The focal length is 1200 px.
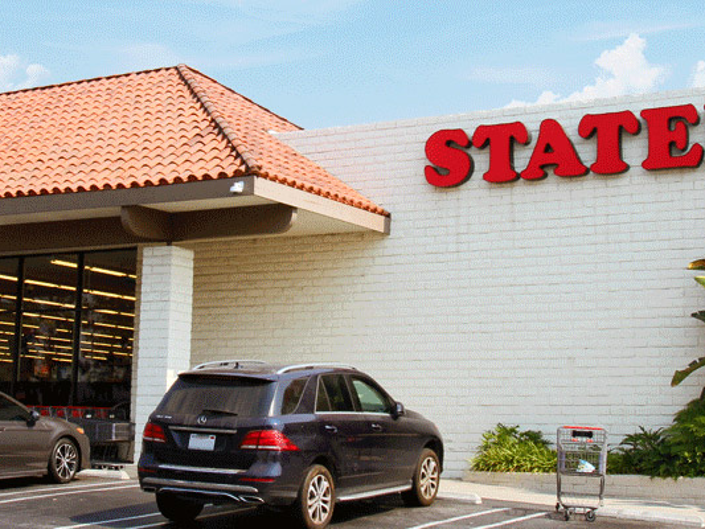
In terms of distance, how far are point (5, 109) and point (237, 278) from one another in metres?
5.67

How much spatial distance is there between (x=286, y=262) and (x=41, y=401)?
4681 mm

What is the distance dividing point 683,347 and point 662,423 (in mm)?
1016

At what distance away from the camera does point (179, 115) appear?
18.1 metres

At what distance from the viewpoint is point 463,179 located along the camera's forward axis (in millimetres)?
16935

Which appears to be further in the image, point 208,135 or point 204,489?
point 208,135

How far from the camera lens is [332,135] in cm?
1819

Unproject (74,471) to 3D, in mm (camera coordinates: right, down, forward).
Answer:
(-3402, 2535, 14638)

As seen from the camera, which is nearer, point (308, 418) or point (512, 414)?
point (308, 418)

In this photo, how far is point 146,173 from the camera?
1559cm

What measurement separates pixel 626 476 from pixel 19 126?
11182 millimetres

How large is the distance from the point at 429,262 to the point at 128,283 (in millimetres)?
5082

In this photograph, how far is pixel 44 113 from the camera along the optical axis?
19914mm

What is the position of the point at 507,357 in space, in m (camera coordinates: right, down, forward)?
(2.11, 1.27, 16.31)

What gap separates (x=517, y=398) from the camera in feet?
53.0

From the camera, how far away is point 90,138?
17.9m

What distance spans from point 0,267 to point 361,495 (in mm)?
10712

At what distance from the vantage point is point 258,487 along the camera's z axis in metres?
10.1

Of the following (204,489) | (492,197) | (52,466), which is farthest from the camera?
(492,197)

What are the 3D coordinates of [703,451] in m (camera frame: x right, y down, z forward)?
(4.16, 2.22, 14.17)

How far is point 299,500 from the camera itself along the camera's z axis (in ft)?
33.9

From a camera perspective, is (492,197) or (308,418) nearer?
(308,418)

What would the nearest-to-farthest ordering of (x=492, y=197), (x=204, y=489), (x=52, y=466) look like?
(x=204, y=489) → (x=52, y=466) → (x=492, y=197)
